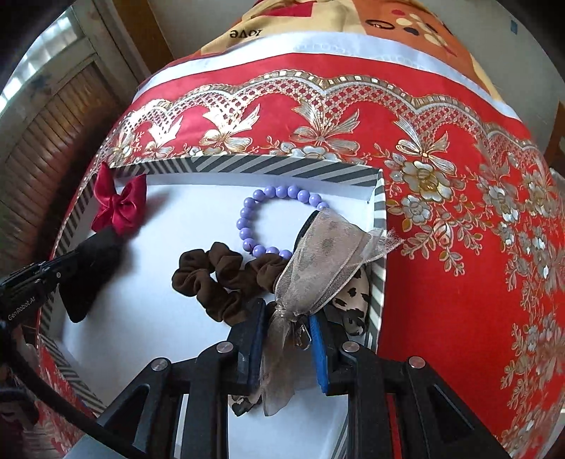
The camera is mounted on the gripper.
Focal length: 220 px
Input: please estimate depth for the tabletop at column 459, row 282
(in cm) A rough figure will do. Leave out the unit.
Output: 12
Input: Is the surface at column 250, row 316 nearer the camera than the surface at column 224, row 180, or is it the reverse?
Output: surface at column 250, row 316
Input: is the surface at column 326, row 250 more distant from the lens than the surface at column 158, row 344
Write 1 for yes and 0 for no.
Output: 0
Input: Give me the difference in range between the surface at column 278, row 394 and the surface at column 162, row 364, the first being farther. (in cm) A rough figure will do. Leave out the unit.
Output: 4
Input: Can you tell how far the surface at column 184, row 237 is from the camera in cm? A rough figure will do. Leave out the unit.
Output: 17
